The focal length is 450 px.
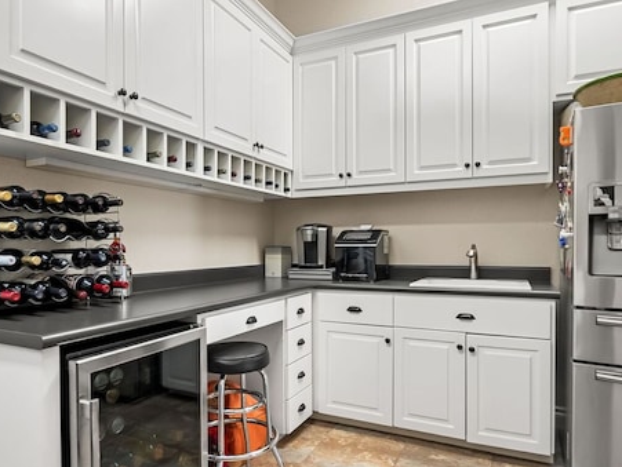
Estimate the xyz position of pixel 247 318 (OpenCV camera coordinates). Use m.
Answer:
(-0.30, 0.40, 2.08)

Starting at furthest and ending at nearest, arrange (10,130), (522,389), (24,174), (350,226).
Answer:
(350,226) → (522,389) → (24,174) → (10,130)

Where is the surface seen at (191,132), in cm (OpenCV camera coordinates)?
(-57, -48, 214)

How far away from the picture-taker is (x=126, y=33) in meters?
1.80

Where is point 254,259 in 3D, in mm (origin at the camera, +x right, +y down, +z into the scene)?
(-426, 198, 3344)

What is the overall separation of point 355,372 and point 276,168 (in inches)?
55.0

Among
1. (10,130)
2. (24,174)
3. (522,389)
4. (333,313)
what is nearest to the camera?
(10,130)

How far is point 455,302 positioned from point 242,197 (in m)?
1.49

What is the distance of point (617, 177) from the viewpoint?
1.93 m

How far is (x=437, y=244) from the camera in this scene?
10.2ft

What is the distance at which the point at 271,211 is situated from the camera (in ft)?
11.8

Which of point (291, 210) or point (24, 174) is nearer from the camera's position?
point (24, 174)

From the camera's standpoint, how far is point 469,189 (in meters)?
3.03

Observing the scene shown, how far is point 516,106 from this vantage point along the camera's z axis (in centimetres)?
263

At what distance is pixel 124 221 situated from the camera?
7.19 ft

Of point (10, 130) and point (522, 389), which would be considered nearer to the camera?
point (10, 130)

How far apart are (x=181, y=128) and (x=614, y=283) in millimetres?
1990

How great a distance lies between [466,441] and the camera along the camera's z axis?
2.39 meters

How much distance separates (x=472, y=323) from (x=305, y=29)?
2.55m

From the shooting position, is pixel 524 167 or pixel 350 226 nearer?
pixel 524 167

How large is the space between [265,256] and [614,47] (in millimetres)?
2385

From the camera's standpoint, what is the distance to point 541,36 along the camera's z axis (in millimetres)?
2582

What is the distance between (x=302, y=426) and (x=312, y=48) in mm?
2465
